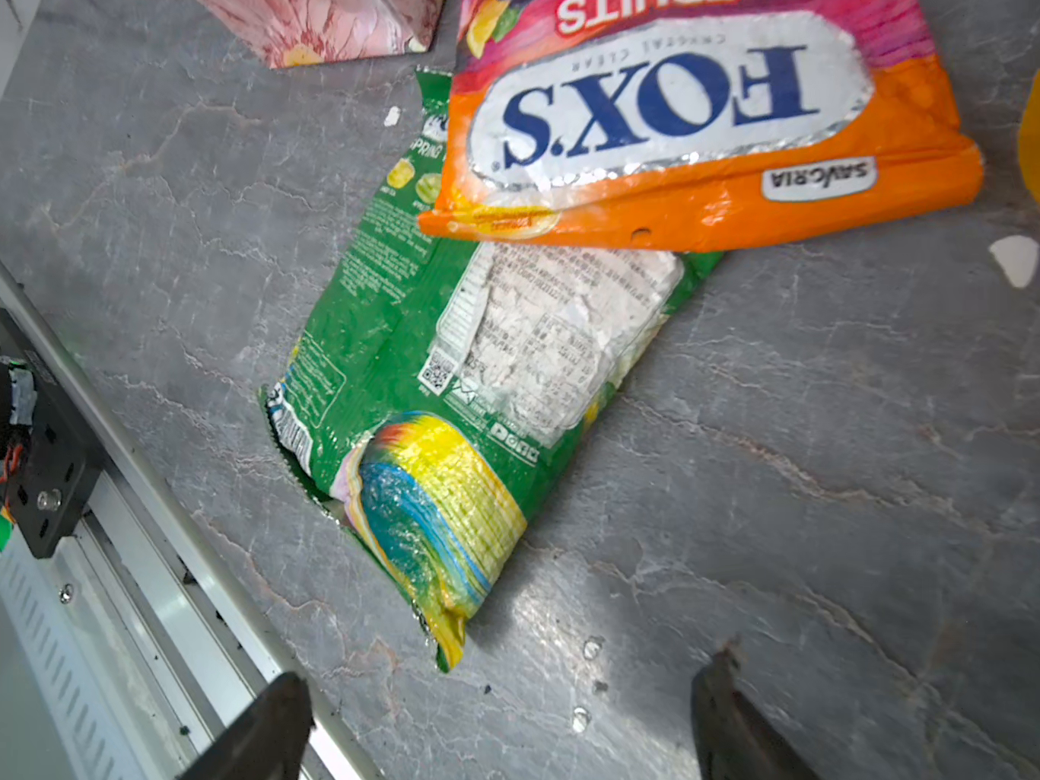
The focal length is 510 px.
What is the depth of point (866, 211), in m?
0.13
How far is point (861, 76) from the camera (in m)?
0.12
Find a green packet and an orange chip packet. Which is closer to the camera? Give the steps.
Green packet: at (468, 352), depth: about 15.9 cm
Orange chip packet: at (696, 111), depth: about 12.9 cm
Comparison: 12.9 < 15.9
Closer to the camera: orange chip packet
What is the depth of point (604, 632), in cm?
15.9
